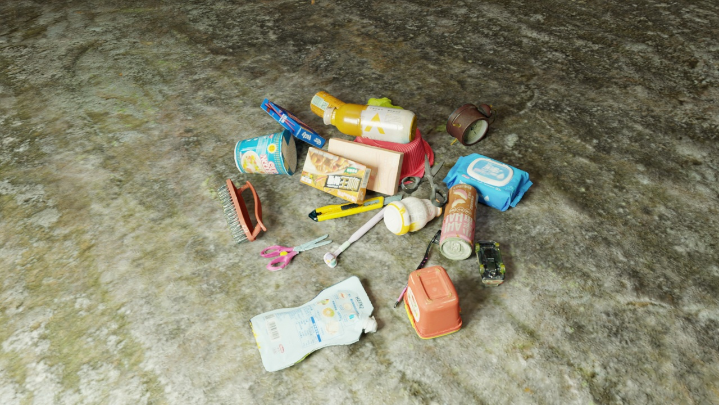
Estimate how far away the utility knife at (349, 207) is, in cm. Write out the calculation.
Edge pixels: (308, 216), (402, 197)
Real span parallel to the image plane: about 18.7 cm
Span in pixels = sqrt((402 - 308)^2 + (216 - 197)^2) = 96 px
Focal length: about 520 px
Distance = focal length * real span / span in pixels = 520 * 18.7 / 96 = 101.3 cm
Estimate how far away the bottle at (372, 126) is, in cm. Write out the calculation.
Edge pixels: (330, 116), (416, 128)
Real span parallel to the image plane: about 17.7 cm
Span in pixels = sqrt((416 - 330)^2 + (128 - 116)^2) = 87 px
Distance = focal length * real span / span in pixels = 520 * 17.7 / 87 = 105.8 cm
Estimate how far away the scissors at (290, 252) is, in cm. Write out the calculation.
Edge pixels: (261, 256), (332, 241)
Real span parallel to the image plane: about 13.2 cm
Span in pixels = sqrt((332 - 261)^2 + (256 - 241)^2) = 73 px
Distance = focal length * real span / span in pixels = 520 * 13.2 / 73 = 94.0 cm
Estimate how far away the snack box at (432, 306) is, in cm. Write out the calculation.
Edge pixels: (422, 268), (442, 335)
Real span parallel to the image plane: about 10.8 cm
Span in pixels = sqrt((442 - 422)^2 + (335 - 268)^2) = 70 px
Distance = focal length * real span / span in pixels = 520 * 10.8 / 70 = 80.2 cm
